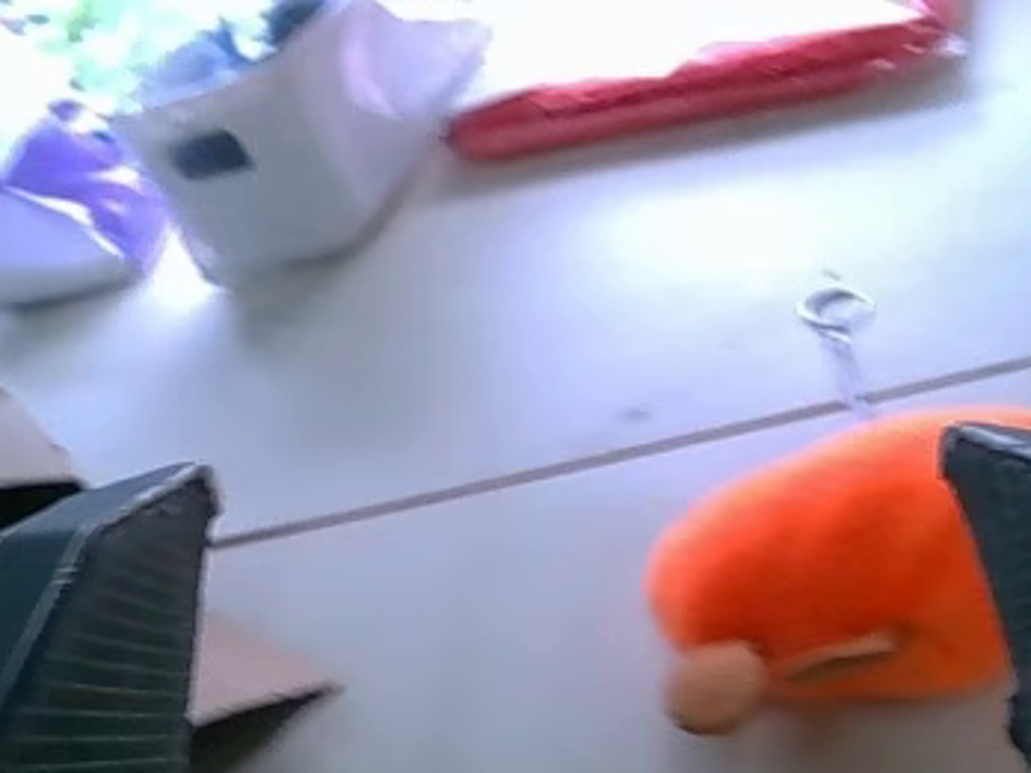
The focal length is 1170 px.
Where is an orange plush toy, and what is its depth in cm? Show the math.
Pixel: (825, 581)
Edges: (854, 429), (897, 698)
Span in the image = √((897 − 854)² + (698 − 429)²) = 272 px
Physical span ≈ 5.4 cm
Depth = focal length × physical span ÷ span in the image = 1170 × 5.4 ÷ 272 = 23.2 cm
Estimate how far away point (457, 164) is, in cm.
53.1
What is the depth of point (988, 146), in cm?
38.2
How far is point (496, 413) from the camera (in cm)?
36.1
